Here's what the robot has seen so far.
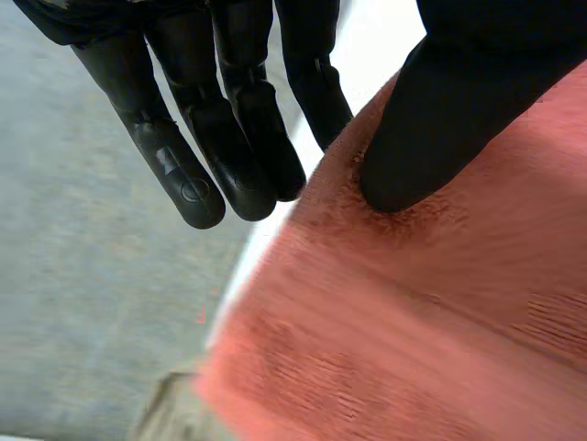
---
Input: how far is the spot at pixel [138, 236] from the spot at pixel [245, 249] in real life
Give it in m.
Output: 0.136 metres
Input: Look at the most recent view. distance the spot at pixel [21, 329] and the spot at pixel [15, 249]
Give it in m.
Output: 0.094 metres
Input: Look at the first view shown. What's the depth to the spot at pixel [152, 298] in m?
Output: 0.461 metres
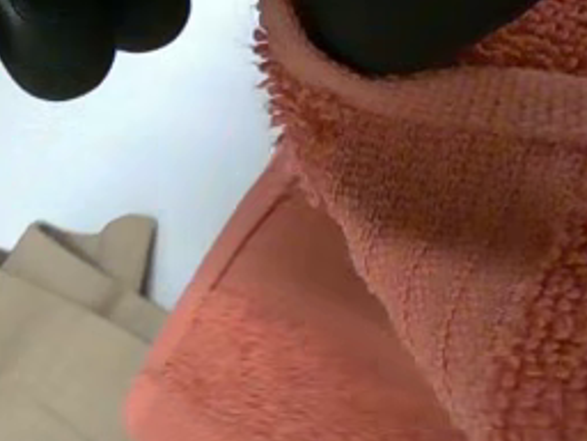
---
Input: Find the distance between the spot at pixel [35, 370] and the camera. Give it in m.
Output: 0.271 metres
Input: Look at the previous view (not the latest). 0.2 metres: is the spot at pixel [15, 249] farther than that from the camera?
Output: yes
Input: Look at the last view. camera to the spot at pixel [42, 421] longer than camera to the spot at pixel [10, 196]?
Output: no
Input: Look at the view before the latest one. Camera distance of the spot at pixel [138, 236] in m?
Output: 0.444 metres
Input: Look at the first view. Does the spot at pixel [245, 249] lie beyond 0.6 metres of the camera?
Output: no
